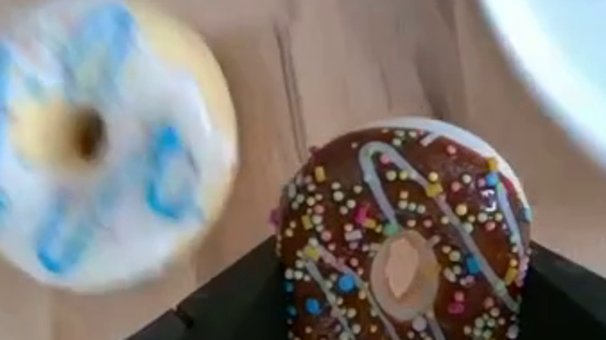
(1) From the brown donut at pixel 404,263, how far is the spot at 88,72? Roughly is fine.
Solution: 4 in
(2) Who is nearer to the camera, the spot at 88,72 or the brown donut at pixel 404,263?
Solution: the brown donut at pixel 404,263
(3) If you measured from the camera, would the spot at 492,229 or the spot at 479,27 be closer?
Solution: the spot at 492,229
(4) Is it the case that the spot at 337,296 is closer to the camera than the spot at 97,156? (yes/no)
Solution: yes
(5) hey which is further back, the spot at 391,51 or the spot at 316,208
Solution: the spot at 391,51
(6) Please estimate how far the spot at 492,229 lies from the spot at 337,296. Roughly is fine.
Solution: 1 in
